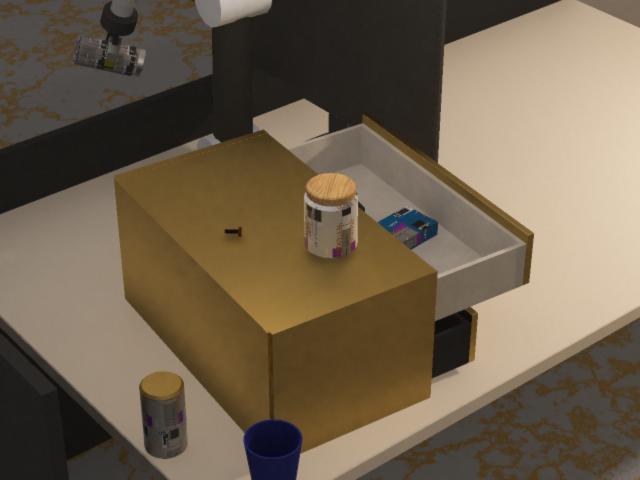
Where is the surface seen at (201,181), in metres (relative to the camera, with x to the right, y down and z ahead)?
(-0.194, -0.096, 2.349)

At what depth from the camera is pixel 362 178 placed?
2572 mm

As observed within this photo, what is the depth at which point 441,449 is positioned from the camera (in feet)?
10.36

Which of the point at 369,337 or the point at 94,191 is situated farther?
the point at 94,191

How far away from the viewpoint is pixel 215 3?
2.45 metres

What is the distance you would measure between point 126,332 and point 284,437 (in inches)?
17.71

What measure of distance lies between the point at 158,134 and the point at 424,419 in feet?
3.12

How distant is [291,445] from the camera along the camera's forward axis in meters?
2.08

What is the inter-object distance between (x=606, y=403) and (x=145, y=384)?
149.7 cm

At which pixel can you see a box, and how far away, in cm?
[410,226], 239.3 cm

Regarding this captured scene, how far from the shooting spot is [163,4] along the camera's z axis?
5.08 meters

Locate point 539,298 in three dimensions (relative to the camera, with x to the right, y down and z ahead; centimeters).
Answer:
(38.2, 10.2, 249.4)

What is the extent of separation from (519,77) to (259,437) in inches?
54.53

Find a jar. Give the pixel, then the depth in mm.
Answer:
(330, 216), 2114 mm

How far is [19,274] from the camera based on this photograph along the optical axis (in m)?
2.55

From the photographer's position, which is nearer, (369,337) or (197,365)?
(369,337)

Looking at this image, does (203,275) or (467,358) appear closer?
(203,275)

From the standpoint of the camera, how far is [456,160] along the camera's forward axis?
2883mm

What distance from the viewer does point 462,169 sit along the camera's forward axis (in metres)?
2.85
